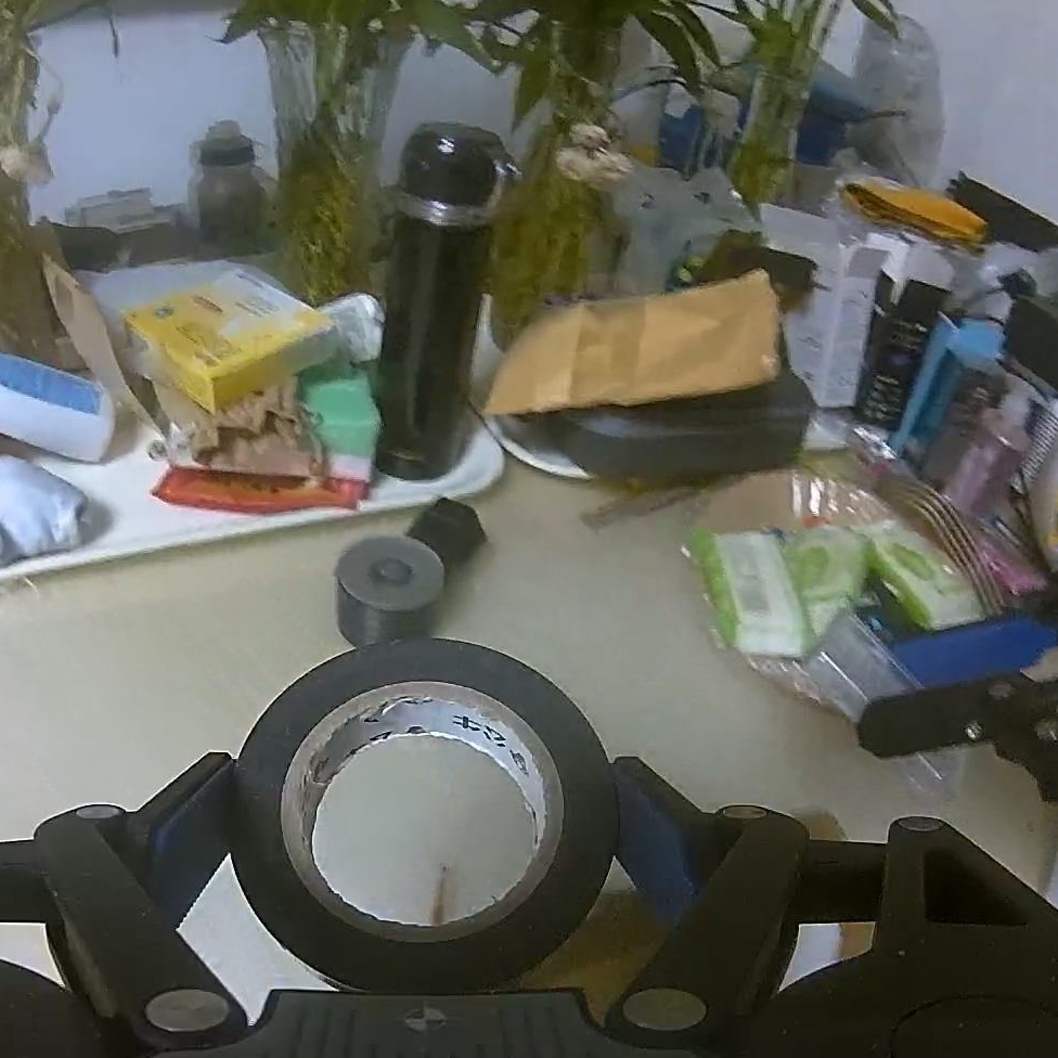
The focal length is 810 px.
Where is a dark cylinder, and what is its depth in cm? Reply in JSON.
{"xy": [457, 170], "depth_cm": 41.2}
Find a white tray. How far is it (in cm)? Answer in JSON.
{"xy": [126, 517], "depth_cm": 49.9}
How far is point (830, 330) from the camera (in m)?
0.65
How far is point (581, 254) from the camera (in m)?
0.66
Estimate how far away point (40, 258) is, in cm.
51.0
